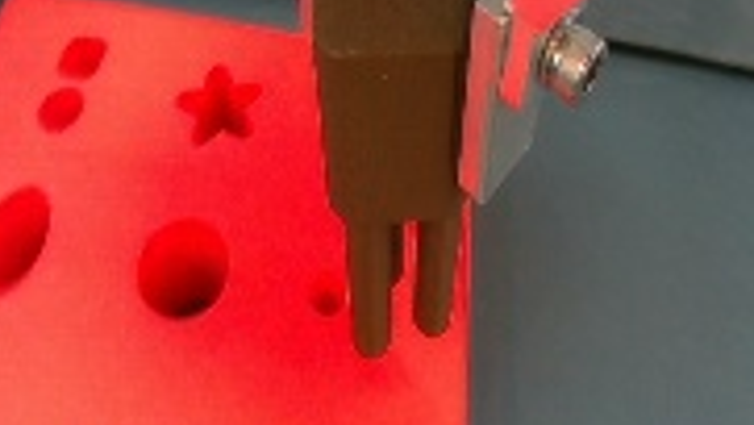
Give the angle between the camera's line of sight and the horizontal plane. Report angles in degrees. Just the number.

53

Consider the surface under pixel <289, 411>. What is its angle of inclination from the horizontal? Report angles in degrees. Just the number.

1

